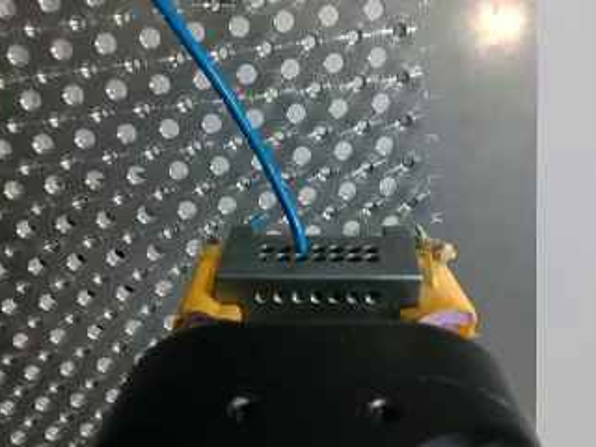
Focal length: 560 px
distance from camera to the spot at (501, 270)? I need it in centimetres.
Around 31.8 centimetres.
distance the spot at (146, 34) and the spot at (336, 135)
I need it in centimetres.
Around 10.2 centimetres.
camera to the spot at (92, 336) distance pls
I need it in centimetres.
It's about 31.4 centimetres away.
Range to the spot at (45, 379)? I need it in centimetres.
Approximately 32.0 centimetres.
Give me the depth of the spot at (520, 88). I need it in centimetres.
Close to 28.5 centimetres.
